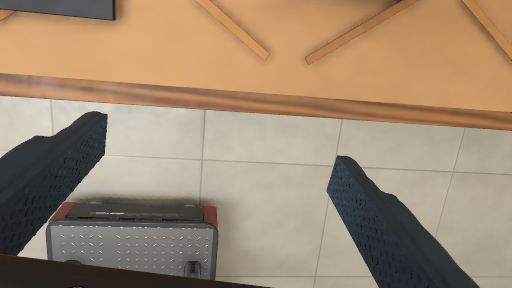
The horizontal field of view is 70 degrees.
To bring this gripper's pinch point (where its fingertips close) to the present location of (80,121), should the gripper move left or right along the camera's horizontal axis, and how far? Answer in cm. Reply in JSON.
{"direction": "left", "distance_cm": 6.6}

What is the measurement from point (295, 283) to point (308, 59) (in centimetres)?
127.2

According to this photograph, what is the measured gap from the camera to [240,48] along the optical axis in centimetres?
47.4

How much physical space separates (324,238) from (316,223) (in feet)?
0.27

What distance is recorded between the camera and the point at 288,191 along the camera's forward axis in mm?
1405

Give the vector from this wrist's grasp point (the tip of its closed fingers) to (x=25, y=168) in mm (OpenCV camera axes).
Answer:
(-59, 2, -85)

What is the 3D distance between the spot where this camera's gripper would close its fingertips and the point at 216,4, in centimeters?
30.7

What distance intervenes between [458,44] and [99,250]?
3.715 feet

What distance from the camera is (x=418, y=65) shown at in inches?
20.13

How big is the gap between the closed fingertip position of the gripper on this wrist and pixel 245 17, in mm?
305

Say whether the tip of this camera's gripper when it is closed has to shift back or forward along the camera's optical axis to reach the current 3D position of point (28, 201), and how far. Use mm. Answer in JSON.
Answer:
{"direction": "back", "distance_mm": 89}

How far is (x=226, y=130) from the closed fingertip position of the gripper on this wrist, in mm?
1098

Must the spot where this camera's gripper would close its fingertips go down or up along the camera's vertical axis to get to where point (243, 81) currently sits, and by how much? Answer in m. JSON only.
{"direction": "up", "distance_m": 0.089}

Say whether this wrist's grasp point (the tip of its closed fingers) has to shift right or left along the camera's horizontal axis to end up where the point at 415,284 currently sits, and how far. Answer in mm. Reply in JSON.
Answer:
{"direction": "right", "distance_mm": 71}

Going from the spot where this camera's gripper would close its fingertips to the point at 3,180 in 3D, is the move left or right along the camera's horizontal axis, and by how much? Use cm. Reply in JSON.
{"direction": "left", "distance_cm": 6.0}

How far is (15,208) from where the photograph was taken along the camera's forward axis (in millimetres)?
112

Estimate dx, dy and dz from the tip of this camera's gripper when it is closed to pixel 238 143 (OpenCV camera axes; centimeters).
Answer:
(-4.5, -0.8, 111.3)

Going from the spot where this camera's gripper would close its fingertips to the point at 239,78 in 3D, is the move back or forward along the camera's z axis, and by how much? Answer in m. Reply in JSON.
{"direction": "forward", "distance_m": 0.278}

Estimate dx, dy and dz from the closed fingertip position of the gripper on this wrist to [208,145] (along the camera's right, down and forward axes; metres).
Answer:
(-0.152, -0.001, 1.101)

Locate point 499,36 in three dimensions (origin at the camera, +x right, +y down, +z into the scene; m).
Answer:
(0.337, -0.149, 0.505)
